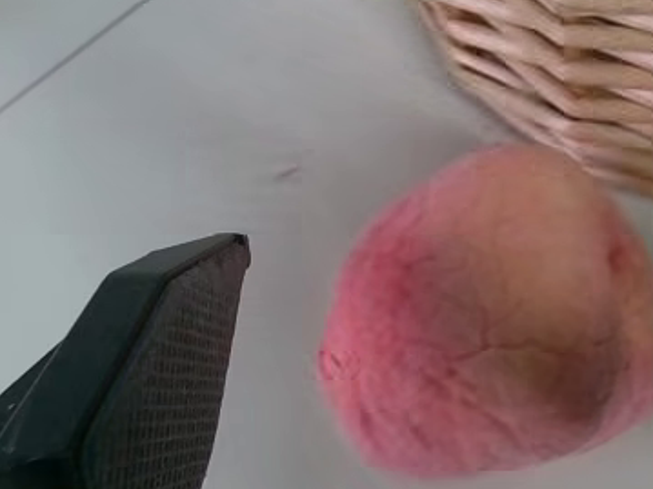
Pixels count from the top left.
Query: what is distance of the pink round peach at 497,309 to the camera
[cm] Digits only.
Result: 11.3
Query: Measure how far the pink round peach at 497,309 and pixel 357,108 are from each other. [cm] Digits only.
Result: 10.0
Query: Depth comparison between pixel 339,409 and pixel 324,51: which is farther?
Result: pixel 324,51
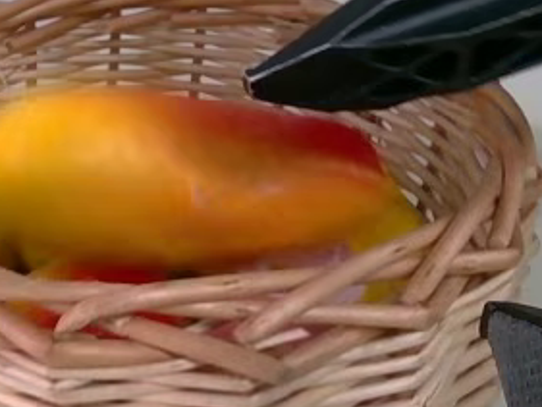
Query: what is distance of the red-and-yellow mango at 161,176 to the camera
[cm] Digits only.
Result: 20.0
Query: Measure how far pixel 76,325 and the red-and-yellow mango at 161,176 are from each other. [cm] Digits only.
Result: 7.8
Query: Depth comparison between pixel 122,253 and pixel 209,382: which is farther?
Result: pixel 122,253
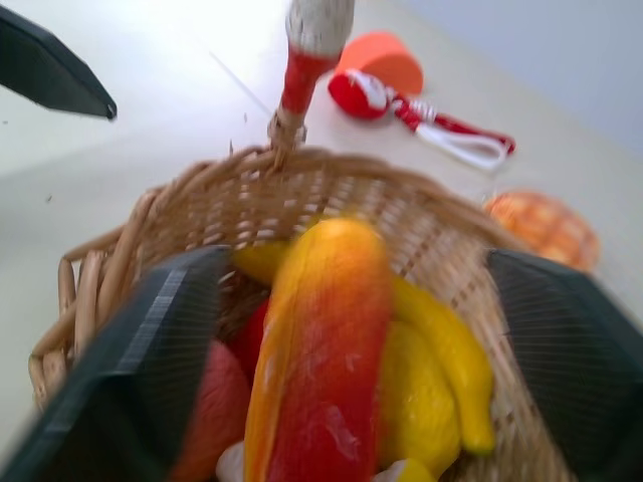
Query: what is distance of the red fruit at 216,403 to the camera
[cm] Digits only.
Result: 15.1
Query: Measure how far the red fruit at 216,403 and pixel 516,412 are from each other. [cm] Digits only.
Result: 12.9
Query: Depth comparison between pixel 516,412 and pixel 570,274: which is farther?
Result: pixel 516,412
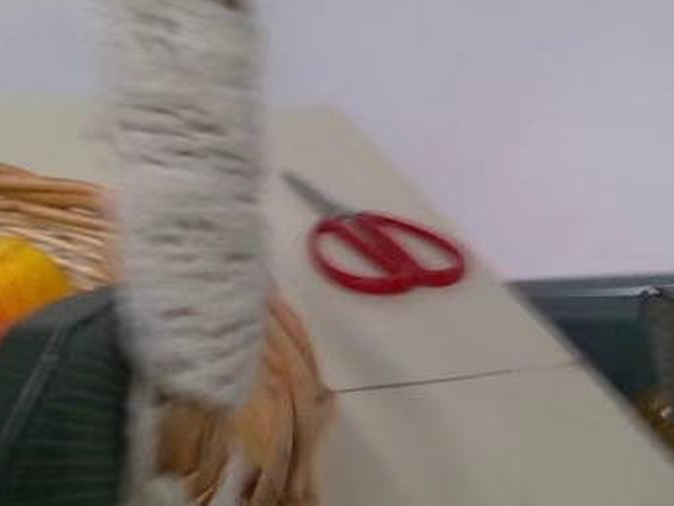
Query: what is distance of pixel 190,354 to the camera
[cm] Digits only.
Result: 8.3
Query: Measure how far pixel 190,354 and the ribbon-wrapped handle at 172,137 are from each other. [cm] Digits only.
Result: 2.3
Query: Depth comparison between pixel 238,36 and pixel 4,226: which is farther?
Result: pixel 4,226
